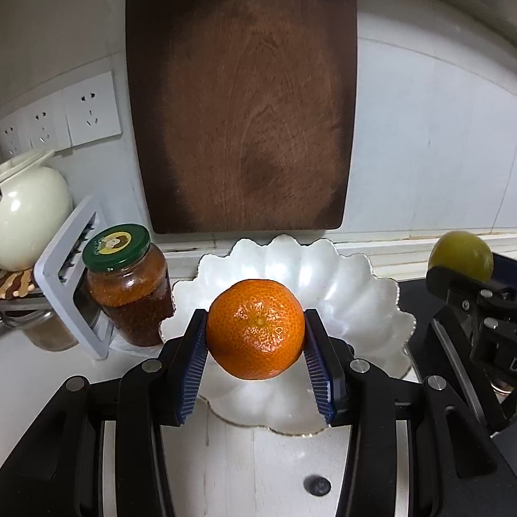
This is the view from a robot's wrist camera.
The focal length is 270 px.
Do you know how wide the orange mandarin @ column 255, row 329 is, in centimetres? 3.9cm
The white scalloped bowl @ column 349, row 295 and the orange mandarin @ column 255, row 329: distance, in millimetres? 296mm
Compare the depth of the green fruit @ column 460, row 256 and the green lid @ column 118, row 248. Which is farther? the green lid
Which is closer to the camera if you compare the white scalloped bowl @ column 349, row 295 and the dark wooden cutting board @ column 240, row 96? the dark wooden cutting board
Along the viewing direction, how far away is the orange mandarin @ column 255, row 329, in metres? 0.095m
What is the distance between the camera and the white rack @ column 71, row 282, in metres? 0.248m
